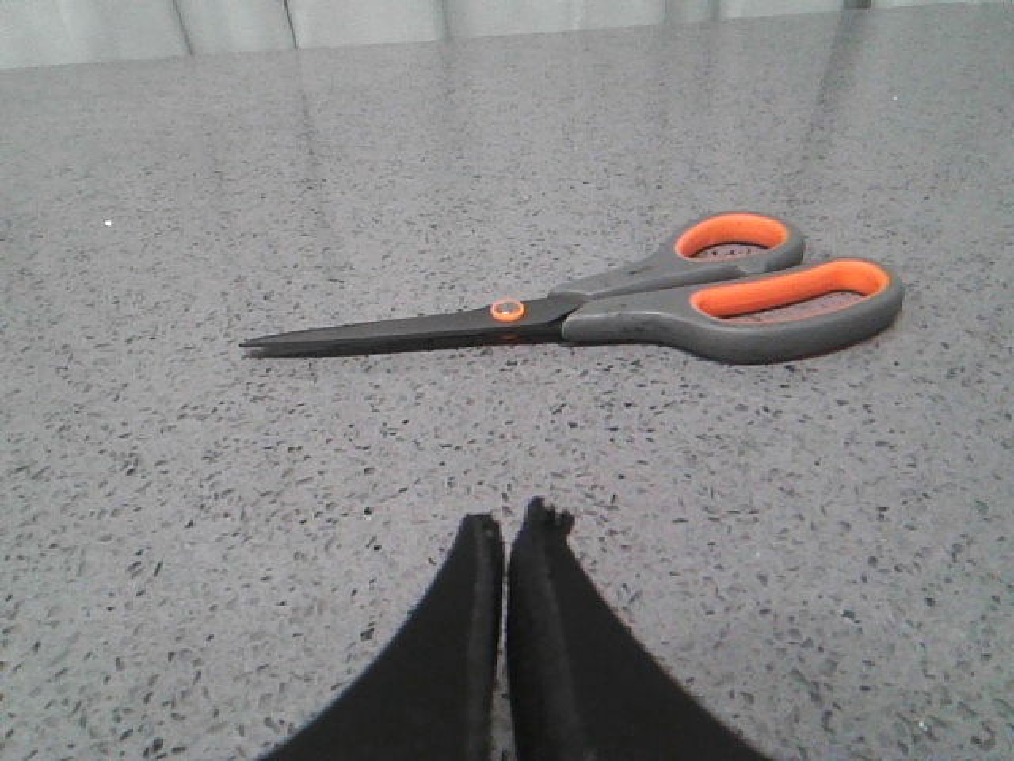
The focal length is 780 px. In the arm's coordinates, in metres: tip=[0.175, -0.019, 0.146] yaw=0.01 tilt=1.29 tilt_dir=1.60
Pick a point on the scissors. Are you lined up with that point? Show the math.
Scissors: at (634, 303)
Going straight down, the gripper lands at: (516, 722)
Gap right in the picture: about 0.038 m
Gap up in the picture: about 0.126 m
Picture right, in the arm's axes = (cos(yaw), sin(yaw)) = (cos(0.01), sin(0.01)) = (1.000, 0.010)
Picture up, in the arm's axes = (-sin(yaw), cos(yaw)) = (-0.010, 1.000)
Move = gap right * picture right + gap up * picture up = 0.038 * (1.000, 0.010) + 0.126 * (-0.010, 1.000) = (0.037, 0.126) m
New position = tip + move = (0.175, -0.019) + (0.037, 0.126) = (0.212, 0.107) m
Length of the move = sqrt(0.037^2 + 0.126^2) = 0.131 m
Lined up (within 0.02 m)? 0.131 >= 0.02, so no
